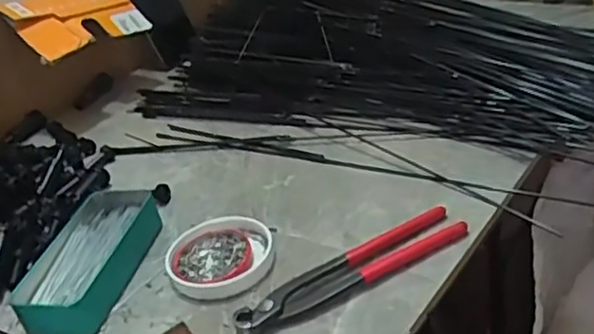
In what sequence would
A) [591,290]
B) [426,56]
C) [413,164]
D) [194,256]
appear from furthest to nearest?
[591,290]
[426,56]
[413,164]
[194,256]

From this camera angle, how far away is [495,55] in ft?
2.368

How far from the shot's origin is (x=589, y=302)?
2.755ft

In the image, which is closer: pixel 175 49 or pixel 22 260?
pixel 22 260

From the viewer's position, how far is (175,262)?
56.7 centimetres

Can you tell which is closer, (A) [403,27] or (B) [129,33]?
(A) [403,27]

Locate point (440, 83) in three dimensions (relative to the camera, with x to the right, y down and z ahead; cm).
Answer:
(15.9, -9.3, 73.2)

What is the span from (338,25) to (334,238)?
34.9 cm

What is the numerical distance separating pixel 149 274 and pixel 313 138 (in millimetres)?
247

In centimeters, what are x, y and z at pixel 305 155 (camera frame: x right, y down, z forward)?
(0.9, -1.2, 69.6)

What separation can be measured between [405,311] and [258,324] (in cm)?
10.7

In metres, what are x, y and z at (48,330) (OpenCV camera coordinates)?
(-0.193, 0.127, 0.516)

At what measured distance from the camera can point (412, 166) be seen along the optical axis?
2.077 feet

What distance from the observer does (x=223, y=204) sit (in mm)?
647

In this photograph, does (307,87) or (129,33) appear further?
(129,33)

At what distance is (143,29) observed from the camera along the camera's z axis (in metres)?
0.901

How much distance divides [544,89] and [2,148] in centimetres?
62.8

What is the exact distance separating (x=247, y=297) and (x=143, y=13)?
54.6cm

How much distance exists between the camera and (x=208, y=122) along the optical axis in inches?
31.63

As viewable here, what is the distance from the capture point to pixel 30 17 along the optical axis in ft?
2.703

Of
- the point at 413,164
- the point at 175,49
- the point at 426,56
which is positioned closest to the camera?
the point at 413,164

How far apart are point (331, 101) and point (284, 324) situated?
0.345 m

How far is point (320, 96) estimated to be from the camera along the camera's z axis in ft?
2.543
